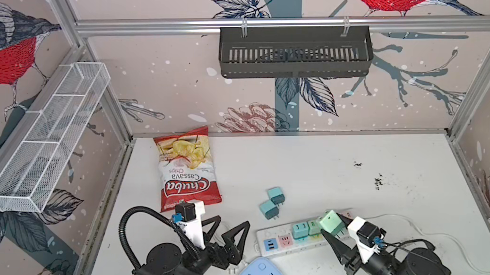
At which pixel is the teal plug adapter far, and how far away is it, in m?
(276, 193), 1.045 m
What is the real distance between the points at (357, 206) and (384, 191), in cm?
12.4
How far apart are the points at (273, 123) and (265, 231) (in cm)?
44.6
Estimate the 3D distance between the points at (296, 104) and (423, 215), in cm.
54.2
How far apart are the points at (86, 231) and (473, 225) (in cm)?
114.6
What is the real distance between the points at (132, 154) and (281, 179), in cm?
52.7
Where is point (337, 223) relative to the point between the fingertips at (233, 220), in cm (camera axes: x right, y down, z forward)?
21.5, -0.3, -5.6
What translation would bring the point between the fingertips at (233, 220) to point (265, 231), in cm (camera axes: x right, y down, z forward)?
6.5, 6.6, 20.7
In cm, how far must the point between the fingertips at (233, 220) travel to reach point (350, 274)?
26.7
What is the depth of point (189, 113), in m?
1.22
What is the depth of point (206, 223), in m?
0.75
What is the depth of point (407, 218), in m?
1.00
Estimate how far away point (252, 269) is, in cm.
88.8
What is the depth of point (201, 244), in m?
0.66
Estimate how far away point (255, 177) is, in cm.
111.1
